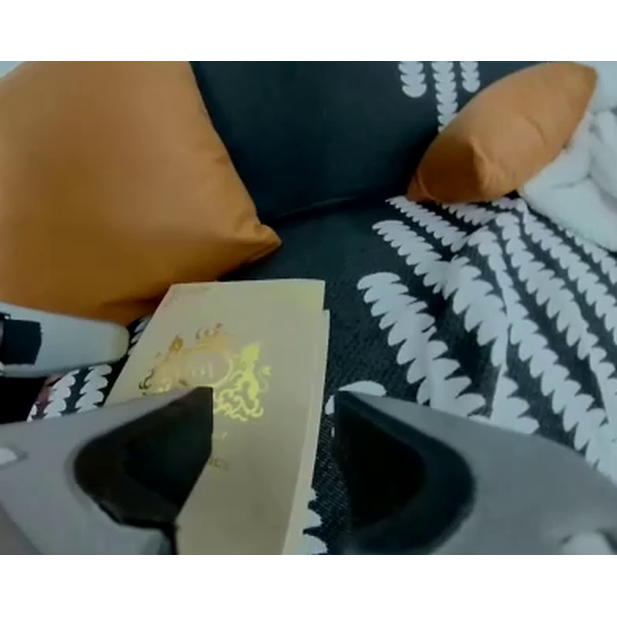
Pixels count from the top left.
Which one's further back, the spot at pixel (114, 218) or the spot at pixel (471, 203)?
The more distant is the spot at pixel (471, 203).
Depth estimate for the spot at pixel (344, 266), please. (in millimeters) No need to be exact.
Roughly 255 mm from the viewpoint.
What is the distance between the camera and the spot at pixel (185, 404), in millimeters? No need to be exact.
I'd estimate 87 mm.
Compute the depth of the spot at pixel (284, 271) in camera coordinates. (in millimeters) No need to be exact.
It's roughly 265 mm from the lens.
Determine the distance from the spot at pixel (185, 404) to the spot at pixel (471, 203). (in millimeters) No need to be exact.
Around 412 mm.
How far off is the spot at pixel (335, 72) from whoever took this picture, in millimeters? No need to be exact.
It's 237 mm away.
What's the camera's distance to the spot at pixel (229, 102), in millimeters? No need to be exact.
It's 232 mm away.
